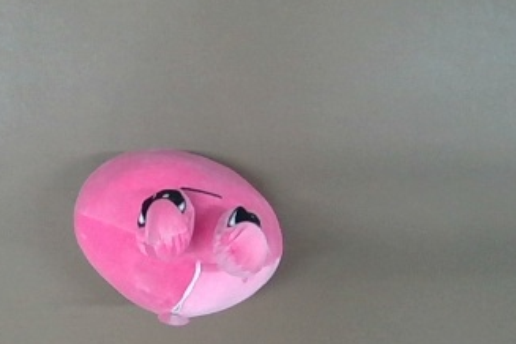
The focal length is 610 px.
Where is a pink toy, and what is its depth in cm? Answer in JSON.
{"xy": [174, 228], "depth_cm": 46.3}
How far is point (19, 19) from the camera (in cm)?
60.7
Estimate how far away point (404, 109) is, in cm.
62.5
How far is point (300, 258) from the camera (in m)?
0.643
